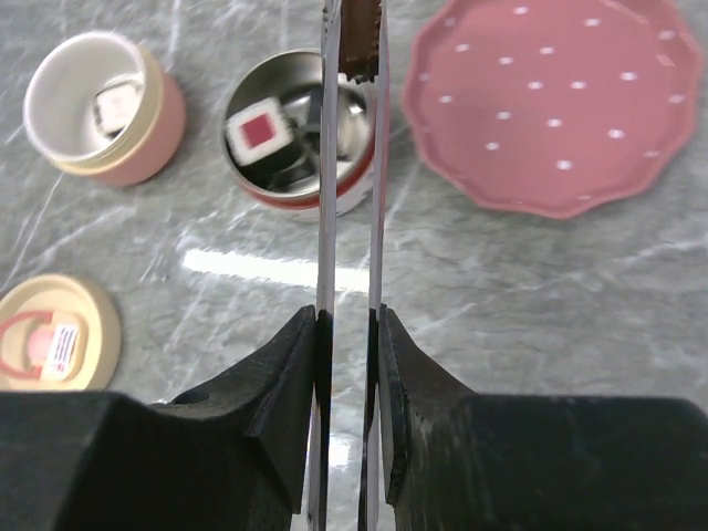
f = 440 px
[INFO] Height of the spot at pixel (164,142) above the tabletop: 0.024m
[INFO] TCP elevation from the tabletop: 0.169m
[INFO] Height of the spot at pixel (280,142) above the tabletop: 0.056m
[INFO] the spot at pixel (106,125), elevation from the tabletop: 0.039m
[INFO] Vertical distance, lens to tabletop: 0.316m
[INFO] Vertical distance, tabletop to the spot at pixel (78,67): 0.043m
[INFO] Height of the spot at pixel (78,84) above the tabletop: 0.035m
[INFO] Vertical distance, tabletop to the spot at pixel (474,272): 0.000m
